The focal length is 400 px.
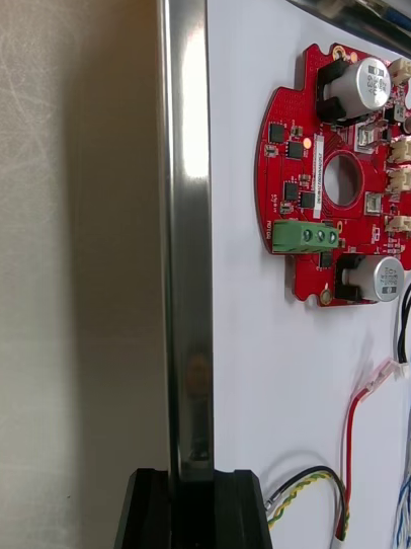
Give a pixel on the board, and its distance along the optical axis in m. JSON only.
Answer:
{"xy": [339, 175], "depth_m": 0.178}

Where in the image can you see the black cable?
(407, 302)

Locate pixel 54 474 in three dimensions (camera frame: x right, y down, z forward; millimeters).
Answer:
(-48, 64, 123)

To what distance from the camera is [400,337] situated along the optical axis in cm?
21.6

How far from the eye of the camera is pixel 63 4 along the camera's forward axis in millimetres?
114

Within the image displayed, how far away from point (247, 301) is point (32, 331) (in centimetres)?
8.1

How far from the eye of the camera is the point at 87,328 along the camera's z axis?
12.5cm

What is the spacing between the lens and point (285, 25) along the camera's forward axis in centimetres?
15.9

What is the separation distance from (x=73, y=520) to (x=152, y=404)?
1.77 inches

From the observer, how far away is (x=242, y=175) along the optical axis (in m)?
0.153

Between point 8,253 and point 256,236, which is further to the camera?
point 256,236

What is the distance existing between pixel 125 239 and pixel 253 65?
0.084m

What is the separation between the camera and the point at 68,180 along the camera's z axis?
0.118m

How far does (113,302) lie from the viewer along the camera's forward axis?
12.9 cm

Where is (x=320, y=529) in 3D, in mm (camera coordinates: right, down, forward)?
(58, 129, 198)

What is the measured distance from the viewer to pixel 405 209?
19.3 cm

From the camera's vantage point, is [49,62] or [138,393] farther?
[138,393]

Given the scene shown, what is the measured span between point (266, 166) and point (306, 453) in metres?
0.132

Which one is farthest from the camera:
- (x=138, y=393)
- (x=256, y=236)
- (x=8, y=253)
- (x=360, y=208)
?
(x=360, y=208)
